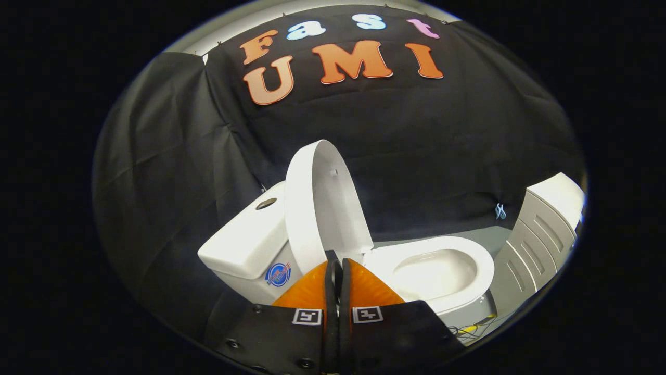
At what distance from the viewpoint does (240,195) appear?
0.903 meters

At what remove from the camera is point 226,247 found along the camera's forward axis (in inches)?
8.24

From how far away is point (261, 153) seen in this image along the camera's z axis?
3.194 ft

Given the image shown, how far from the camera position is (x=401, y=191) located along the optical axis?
95.2 cm

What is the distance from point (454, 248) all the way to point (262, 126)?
3.783 feet

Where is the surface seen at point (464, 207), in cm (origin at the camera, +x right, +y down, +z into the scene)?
(84.0, 9.6, 90.7)

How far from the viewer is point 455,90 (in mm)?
609

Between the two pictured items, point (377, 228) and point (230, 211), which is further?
point (377, 228)

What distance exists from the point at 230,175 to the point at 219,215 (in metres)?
0.268

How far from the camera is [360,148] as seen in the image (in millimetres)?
862

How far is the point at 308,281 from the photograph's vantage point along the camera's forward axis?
0.345 ft

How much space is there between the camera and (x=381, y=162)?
885 mm

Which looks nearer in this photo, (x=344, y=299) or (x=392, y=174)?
(x=344, y=299)

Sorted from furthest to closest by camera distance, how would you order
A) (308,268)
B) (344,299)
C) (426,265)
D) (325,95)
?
1. (325,95)
2. (426,265)
3. (308,268)
4. (344,299)

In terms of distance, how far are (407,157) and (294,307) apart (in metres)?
0.919

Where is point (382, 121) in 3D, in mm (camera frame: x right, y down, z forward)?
(227, -425, 775)

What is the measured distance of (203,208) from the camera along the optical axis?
2.292ft

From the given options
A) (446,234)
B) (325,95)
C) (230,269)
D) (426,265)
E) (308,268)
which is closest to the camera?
(308,268)

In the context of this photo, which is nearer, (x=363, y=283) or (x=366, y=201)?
(x=363, y=283)

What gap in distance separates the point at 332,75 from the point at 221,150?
2.548 feet

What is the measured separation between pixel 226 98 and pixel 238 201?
785 mm

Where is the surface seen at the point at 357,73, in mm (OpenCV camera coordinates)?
(98, -711, 654)

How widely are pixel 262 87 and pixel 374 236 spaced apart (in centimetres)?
134.3
